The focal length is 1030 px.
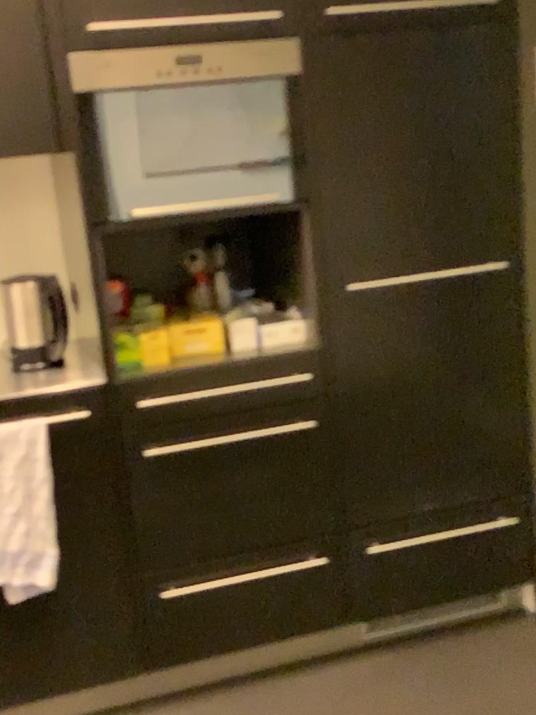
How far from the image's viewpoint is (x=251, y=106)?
2.44 m

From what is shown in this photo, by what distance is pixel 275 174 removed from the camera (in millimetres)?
2498

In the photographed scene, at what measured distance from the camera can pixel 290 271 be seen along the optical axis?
280cm

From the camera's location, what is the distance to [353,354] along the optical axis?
2.62 meters

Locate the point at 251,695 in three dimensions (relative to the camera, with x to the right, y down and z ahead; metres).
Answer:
(-0.04, 0.88, 2.66)

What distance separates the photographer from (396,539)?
277cm

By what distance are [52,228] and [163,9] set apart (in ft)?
2.77

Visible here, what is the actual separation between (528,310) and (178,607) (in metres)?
1.21

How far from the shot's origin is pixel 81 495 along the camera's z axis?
249 centimetres

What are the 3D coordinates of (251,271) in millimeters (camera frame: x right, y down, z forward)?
(-46, -238, 2861)

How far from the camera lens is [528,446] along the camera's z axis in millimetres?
2827

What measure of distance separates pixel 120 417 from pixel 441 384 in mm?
850

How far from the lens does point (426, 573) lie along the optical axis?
111 inches

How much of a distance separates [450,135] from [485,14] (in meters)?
0.30

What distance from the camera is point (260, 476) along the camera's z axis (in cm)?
262

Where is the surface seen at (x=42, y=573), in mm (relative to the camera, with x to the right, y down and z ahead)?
(-542, 519, 2457)

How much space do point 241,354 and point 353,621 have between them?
822mm
